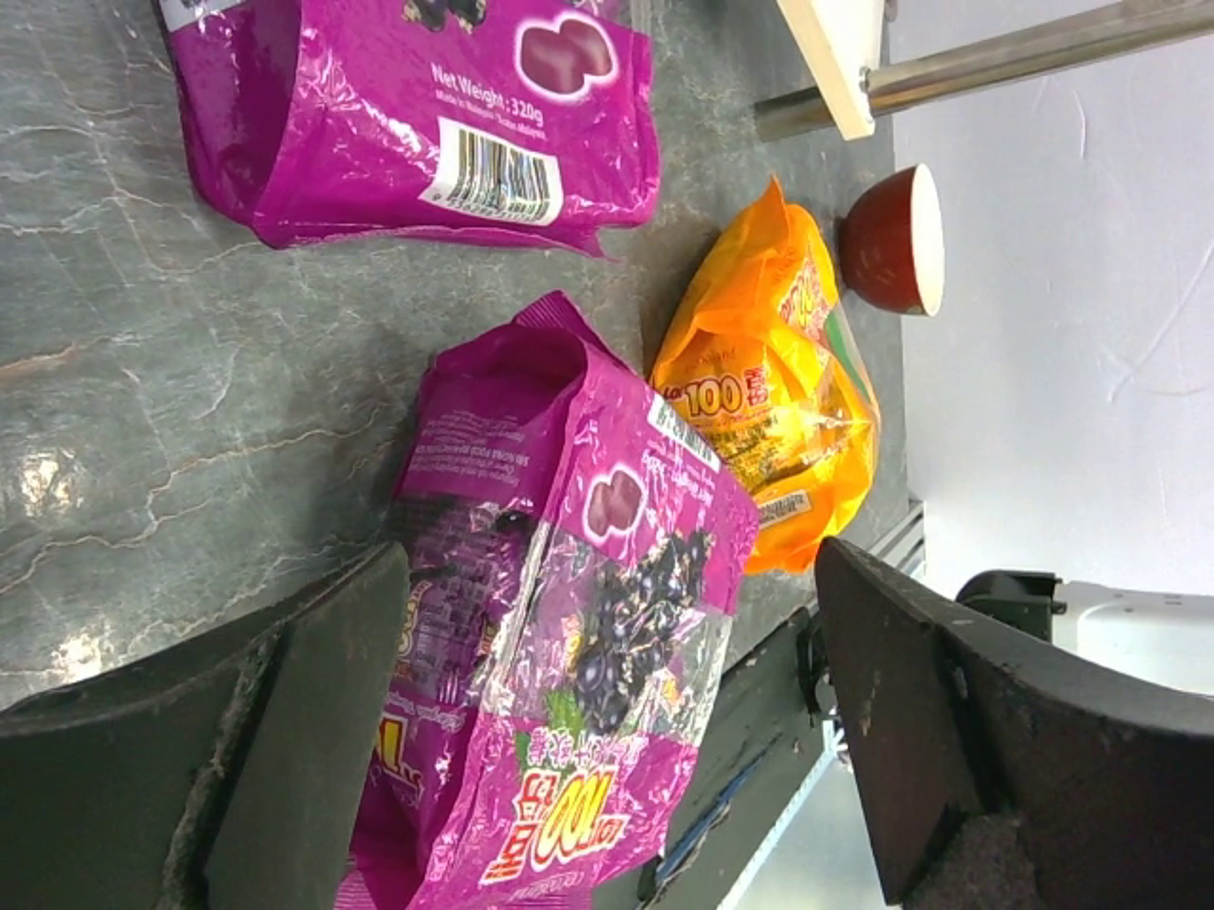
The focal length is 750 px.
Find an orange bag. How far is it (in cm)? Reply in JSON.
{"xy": [761, 368], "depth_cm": 32.0}
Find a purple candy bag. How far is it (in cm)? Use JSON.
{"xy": [579, 531], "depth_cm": 20.3}
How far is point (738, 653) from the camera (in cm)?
43.3
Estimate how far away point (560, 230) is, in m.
0.230
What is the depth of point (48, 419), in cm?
15.1
